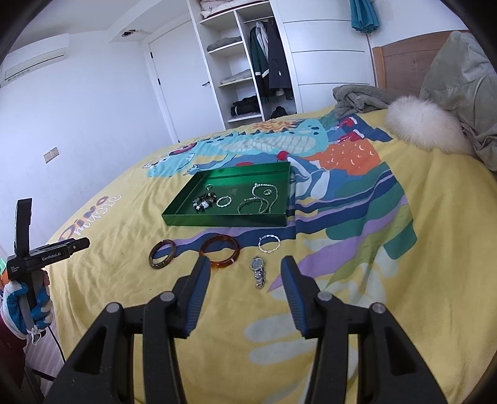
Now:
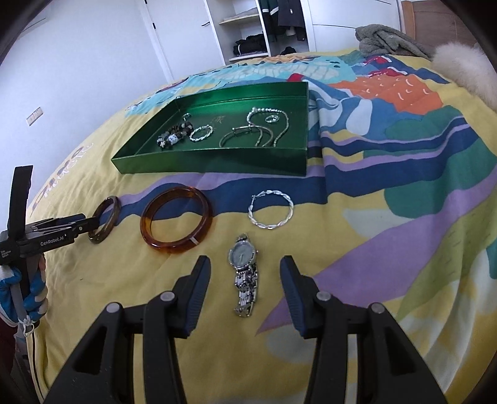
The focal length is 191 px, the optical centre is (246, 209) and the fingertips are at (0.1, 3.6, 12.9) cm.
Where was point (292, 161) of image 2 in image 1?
[278, 219]
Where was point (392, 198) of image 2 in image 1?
[330, 232]
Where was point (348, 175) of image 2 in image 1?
[308, 223]
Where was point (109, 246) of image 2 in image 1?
[172, 269]
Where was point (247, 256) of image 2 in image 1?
[259, 264]
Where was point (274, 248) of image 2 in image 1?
[271, 260]
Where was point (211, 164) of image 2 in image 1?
[235, 222]
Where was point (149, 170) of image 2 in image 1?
[191, 225]
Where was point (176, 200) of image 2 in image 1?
[217, 242]
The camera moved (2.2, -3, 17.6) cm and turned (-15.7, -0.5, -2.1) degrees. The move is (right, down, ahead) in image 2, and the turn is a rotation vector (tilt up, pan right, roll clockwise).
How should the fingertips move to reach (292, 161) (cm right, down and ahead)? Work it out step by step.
Same point in image 1: (278, 219)
Lens distortion: small
With the camera's turn undone = (278, 219) rotated by (15.7, 0.5, 2.1) degrees = (281, 167)
Parallax in x = 281 - 292 = -11 px
Pixels from centre = 281 - 246 = 35 px
Depth = (focal length · move right - pixels from centre · move ahead) / parallax = (191 · 2.2 - 35 · 17.6) / (-11) = (420.2 - 616) / (-11) = -195.8 / (-11) = 17.8 cm
Right of the camera ≈ 4.5 cm
Down from the camera ≈ -4.7 cm
Offset = (right, down, depth) - fingertips = (4.5, -4.7, 17.8) - (0.1, 3.6, 12.9) = (4.4, -8.3, 4.9) cm
Would closing now pinch that exact spot? no
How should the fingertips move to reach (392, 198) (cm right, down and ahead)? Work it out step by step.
Same point in image 1: (330, 232)
Lens distortion: too large to triangulate
Depth ≈ 13.1 cm
Right of the camera ≈ 12.8 cm
Down from the camera ≈ -0.9 cm
Offset = (right, down, depth) - fingertips = (12.8, -0.9, 13.1) - (0.1, 3.6, 12.9) = (12.7, -4.5, 0.2) cm
Would closing now pinch that exact spot? no
